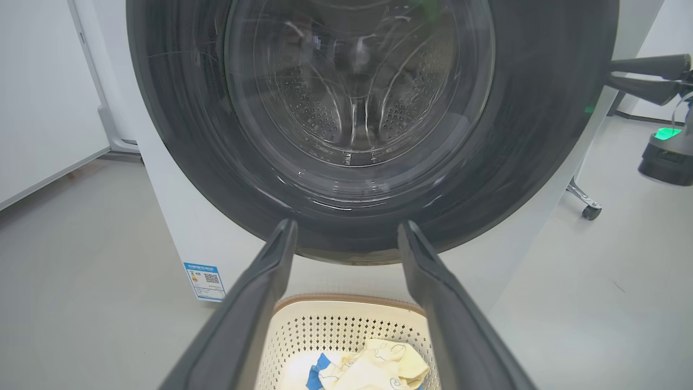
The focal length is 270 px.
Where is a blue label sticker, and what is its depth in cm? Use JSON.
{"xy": [204, 280], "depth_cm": 50.1}
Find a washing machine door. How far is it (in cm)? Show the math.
Pixel: (178, 135)
Opposite edges: (157, 132), (582, 132)
Size in pixels = 582 - 157 = 425 px
Real size: about 45.9 cm
Depth = focal length * real size / size in pixels = 270 * 45.9 / 425 = 29.2 cm
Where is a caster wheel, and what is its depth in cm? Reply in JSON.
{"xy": [591, 210], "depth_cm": 91.7}
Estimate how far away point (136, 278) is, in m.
0.596
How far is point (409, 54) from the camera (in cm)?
31.6
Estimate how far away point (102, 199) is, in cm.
83.5
